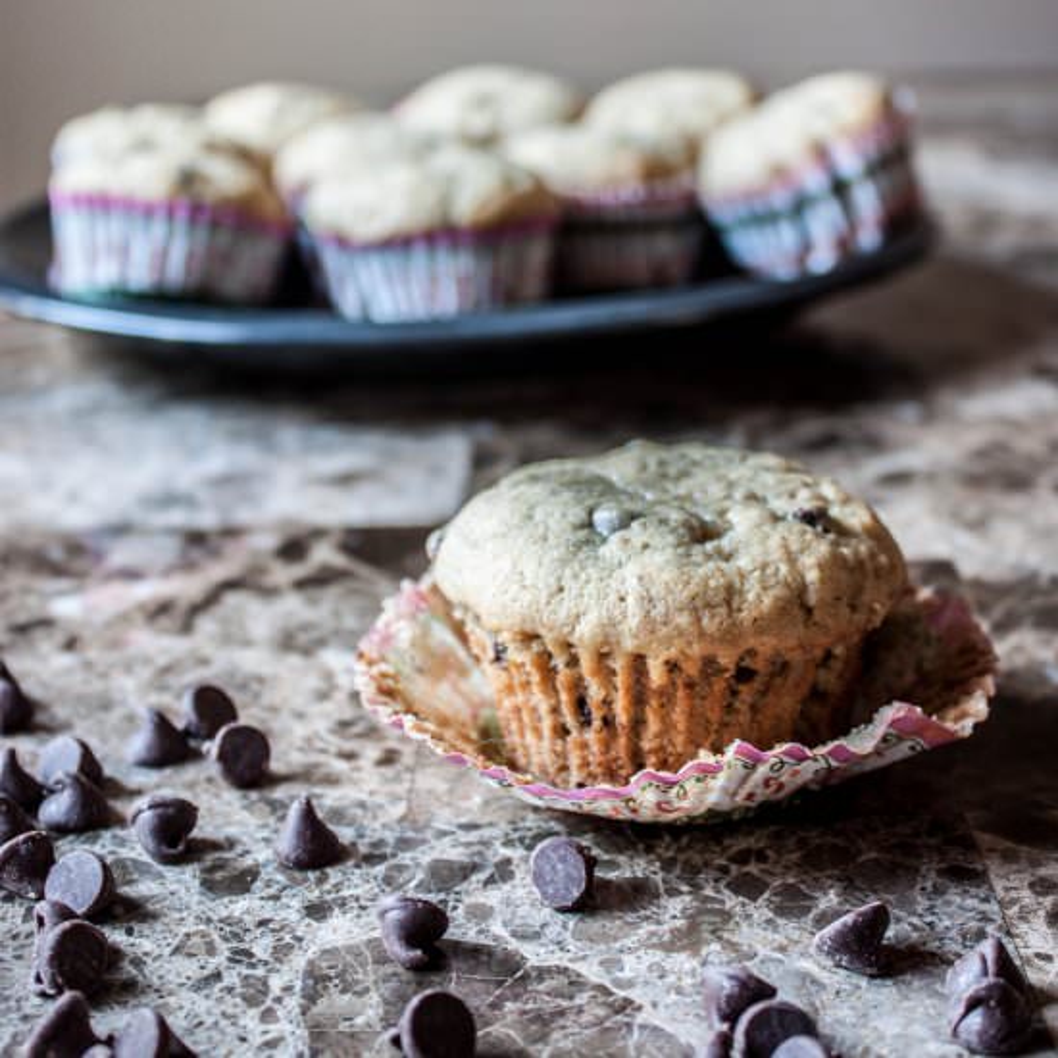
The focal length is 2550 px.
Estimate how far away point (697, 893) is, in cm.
37.3
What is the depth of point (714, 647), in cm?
37.5
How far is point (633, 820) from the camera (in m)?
0.385
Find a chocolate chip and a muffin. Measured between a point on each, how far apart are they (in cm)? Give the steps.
Chocolate chip: pixel (985, 968), depth ≈ 34.2 cm
Muffin: pixel (666, 604), depth ≈ 37.5 cm
Offset in the image plane ≈ 6.3 cm
Depth offset = 37.5 − 34.2 = 3.3 cm
Distance = √(offset in the image plane² + depth offset²) = √(6.3² + 3.3²) = 7.1 cm
